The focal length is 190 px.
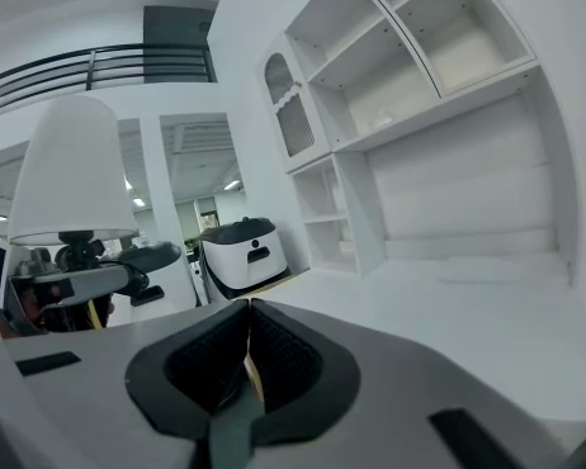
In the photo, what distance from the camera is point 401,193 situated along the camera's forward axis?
0.80m

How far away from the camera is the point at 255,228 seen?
4.115 ft

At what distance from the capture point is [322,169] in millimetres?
972

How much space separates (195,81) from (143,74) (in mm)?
718

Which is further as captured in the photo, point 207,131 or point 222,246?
point 207,131

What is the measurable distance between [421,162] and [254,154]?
53.23 inches

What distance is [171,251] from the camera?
2.965 feet

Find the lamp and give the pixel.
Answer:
[74, 171]

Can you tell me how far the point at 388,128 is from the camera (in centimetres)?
53.7

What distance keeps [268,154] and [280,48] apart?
841mm

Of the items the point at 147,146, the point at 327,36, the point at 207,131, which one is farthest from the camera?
the point at 207,131

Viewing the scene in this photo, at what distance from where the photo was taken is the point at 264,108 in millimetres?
1291

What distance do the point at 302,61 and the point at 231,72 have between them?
56.52 inches

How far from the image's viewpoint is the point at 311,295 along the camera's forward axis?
748mm

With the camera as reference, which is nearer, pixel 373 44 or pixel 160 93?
pixel 373 44

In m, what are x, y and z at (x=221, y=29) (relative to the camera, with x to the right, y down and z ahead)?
(-0.714, -2.395, 1.362)

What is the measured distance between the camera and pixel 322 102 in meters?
0.69

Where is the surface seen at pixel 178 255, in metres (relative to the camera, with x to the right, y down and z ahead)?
(-0.608, 0.132, 0.918)
